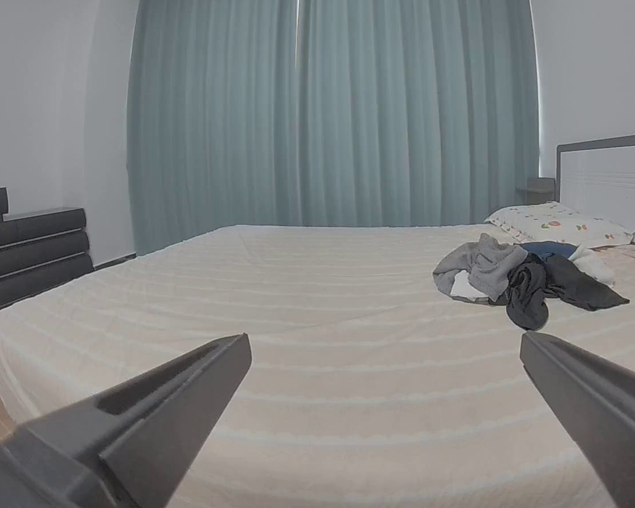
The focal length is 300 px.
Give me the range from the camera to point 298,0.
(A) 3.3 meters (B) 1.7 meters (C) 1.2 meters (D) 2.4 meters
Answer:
B
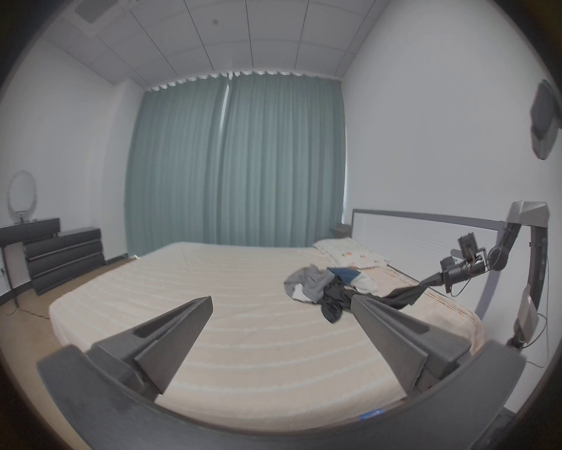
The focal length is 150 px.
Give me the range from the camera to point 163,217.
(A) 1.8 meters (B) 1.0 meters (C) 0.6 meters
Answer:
A
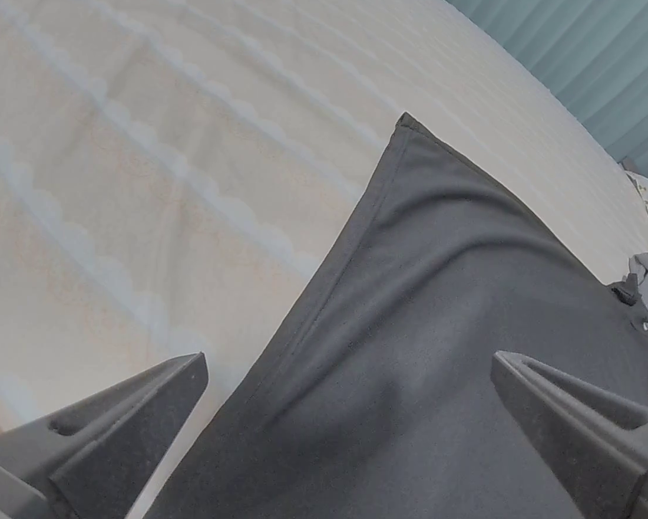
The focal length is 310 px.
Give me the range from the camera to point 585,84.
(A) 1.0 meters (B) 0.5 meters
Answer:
A
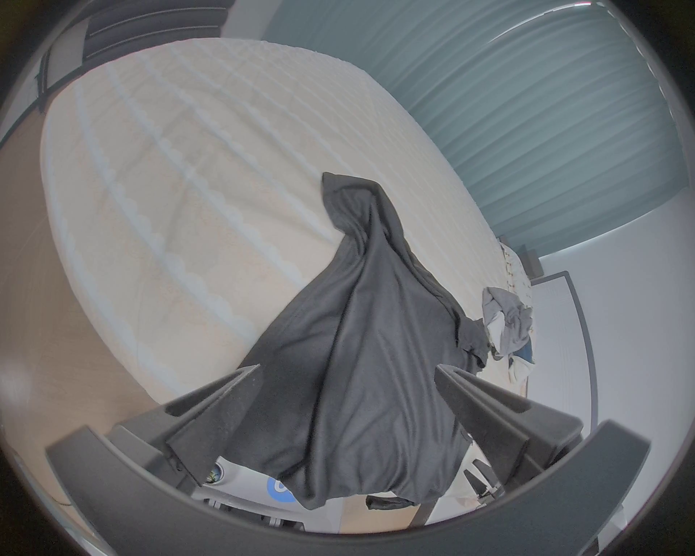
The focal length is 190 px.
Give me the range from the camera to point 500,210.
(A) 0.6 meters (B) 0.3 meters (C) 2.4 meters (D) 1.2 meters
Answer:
D
